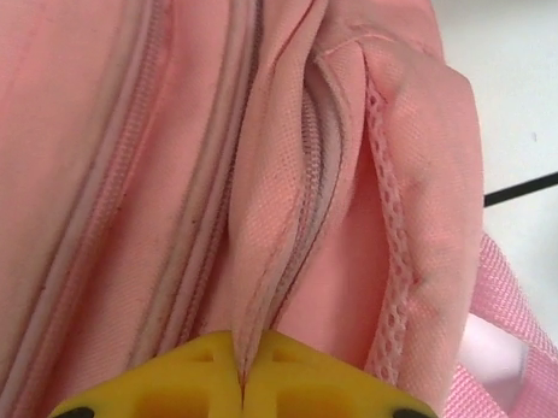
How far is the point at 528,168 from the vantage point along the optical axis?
16.3cm

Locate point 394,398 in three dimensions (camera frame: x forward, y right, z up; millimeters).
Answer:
(70, 16, -26)

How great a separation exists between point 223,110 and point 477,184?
66 millimetres

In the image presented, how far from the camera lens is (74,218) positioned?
14.2 cm

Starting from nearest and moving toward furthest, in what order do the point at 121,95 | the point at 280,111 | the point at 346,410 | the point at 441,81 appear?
the point at 346,410, the point at 280,111, the point at 441,81, the point at 121,95

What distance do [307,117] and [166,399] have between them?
59 millimetres

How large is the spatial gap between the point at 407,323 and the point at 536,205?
0.09 metres

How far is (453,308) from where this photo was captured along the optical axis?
0.10 metres

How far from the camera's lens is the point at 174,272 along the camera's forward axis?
12.8 cm

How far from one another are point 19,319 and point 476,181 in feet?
0.43

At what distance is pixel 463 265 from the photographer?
0.345 ft

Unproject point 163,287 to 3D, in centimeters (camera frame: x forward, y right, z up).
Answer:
(12.8, -3.1, -2.1)

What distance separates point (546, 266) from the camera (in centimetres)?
16.0

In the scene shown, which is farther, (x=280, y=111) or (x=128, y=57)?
(x=128, y=57)

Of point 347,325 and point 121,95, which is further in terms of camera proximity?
point 121,95

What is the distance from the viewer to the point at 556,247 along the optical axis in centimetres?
16.0

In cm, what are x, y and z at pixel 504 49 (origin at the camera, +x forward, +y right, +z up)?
(16.7, 7.7, 5.5)

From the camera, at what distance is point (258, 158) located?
0.301ft

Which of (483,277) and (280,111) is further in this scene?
(483,277)

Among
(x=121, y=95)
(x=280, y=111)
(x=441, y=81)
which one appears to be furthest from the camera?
(x=121, y=95)

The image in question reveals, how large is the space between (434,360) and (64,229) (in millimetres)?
109

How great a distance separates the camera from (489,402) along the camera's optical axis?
5.59 inches

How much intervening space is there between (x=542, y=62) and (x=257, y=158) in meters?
0.12
